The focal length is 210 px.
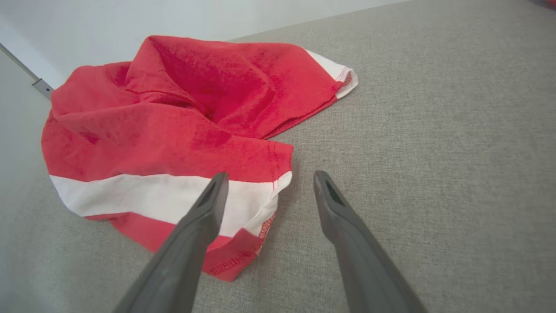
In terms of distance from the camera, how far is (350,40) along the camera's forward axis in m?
0.249

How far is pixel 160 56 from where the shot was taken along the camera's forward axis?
19.0 centimetres

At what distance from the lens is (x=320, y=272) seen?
0.393 feet

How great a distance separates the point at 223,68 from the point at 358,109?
0.123 metres

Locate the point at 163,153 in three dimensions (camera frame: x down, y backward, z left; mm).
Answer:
(-15, -167, 90)

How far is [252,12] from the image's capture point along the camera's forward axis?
52.9 centimetres

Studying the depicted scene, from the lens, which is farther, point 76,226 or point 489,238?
point 76,226

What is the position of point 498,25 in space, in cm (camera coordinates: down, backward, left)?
(-14.1, -19.2, -21.2)

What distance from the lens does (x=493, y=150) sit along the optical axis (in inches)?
5.00

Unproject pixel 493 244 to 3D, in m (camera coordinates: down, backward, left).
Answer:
(0.037, -0.103, -0.108)

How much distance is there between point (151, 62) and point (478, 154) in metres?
0.258

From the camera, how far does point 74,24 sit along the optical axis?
2.177 ft

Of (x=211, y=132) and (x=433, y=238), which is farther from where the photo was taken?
(x=211, y=132)

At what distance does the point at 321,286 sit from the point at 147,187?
0.157m

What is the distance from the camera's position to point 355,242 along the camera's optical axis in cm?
7.2

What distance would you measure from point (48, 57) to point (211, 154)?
1.166m

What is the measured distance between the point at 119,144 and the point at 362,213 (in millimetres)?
210

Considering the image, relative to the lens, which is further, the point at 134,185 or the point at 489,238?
the point at 134,185

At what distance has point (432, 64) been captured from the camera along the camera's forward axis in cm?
18.1

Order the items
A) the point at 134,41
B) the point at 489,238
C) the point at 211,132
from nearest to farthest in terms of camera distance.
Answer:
the point at 489,238, the point at 211,132, the point at 134,41

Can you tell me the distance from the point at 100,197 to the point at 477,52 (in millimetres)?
356

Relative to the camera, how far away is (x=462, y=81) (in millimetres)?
162

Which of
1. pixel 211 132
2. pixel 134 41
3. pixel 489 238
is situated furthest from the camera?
pixel 134 41
